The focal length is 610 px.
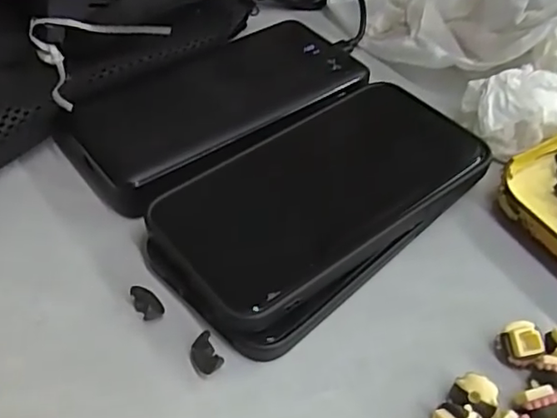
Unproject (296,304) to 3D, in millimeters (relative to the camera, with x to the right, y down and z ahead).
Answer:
(7, 37, 236)

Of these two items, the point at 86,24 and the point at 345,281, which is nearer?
the point at 345,281

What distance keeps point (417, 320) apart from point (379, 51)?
19.5cm

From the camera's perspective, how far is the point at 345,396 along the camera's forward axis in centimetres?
23.0

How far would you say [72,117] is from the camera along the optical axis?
0.297 m

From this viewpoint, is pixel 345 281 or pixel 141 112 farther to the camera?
pixel 141 112

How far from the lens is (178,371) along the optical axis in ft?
0.773

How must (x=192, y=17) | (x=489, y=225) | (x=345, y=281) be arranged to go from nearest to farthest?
1. (x=345, y=281)
2. (x=489, y=225)
3. (x=192, y=17)

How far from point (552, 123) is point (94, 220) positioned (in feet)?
0.755

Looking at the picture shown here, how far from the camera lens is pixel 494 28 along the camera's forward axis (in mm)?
356

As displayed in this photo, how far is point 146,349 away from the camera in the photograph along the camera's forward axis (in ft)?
0.793

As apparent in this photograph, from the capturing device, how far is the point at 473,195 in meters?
0.308

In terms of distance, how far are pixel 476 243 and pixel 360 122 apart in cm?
8.1

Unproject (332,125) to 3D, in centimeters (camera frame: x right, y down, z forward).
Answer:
(2.7, -4.2, 30.4)

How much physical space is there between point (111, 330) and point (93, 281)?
0.026m

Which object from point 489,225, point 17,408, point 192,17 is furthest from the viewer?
point 192,17

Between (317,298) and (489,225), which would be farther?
(489,225)

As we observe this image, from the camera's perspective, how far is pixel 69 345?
0.242 m

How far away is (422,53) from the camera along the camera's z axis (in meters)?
0.358

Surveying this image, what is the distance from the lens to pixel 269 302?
23.1cm

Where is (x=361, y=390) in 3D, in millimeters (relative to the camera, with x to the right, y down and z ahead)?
(32, 69, 232)

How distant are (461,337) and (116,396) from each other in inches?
5.51

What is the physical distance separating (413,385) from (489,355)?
35 millimetres
